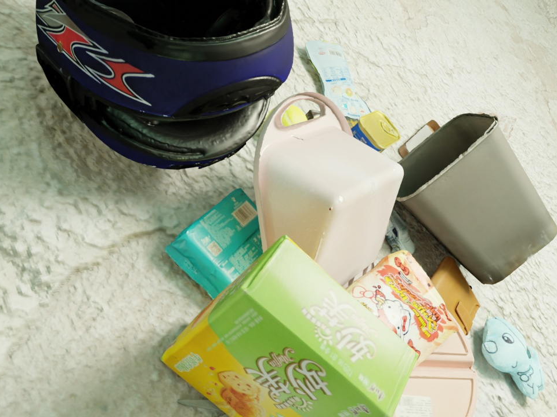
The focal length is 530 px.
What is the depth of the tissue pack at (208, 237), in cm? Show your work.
Opposite edges: (182, 269), (254, 202)
True size ≈ 11.7 cm
Size in the image = √((254 − 182)² + (269 − 202)²) = 98 px
Distance from the camera = focal length × true size / size in the image = 530 × 11.7 / 98 = 63.3 cm
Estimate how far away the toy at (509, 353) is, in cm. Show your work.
Opposite edges: (483, 328), (544, 382)
True size ≈ 13.4 cm
Size in the image = √((544 − 483)² + (382 − 328)²) = 81 px
Distance from the camera = focal length × true size / size in the image = 530 × 13.4 / 81 = 87.7 cm
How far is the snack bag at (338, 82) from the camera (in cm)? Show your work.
Opposite edges: (318, 40), (355, 123)
True size ≈ 16.9 cm
Size in the image = √((355 − 318)² + (123 − 40)²) = 91 px
Distance from the camera = focal length × true size / size in the image = 530 × 16.9 / 91 = 98.4 cm
